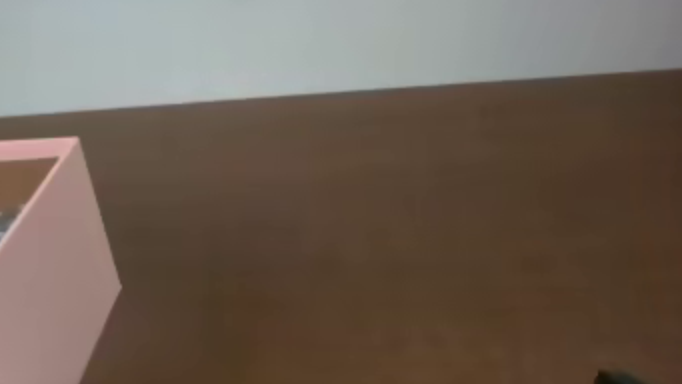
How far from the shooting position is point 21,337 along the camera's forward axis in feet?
0.85

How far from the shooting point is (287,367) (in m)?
0.33

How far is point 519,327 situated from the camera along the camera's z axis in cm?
35.0

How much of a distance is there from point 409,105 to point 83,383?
376mm

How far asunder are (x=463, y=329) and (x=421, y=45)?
33.4 centimetres

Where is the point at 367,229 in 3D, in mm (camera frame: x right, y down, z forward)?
(15, 24, 429)

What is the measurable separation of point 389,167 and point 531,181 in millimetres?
98

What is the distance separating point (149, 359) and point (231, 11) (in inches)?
14.17

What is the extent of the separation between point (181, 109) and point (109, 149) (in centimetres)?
9.1

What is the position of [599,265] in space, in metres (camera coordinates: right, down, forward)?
(0.143, 0.041, 0.392)

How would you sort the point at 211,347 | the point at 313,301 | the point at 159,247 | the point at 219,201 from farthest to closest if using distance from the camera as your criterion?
1. the point at 219,201
2. the point at 159,247
3. the point at 313,301
4. the point at 211,347

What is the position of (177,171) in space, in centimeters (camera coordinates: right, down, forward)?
(-13.2, -1.7, 50.6)

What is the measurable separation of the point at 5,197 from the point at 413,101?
1.201ft

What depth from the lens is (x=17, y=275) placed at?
25.5 cm

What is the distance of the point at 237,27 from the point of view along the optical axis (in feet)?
1.95

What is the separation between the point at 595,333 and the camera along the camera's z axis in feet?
1.13

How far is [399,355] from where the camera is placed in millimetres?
334

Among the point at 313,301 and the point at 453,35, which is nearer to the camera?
the point at 313,301

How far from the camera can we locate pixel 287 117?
1.910ft

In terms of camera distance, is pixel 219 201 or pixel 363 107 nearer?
pixel 219 201

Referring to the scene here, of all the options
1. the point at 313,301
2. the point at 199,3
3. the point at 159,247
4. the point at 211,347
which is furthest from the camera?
the point at 199,3

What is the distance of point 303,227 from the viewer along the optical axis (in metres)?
0.43

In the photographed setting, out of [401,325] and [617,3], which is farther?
[617,3]
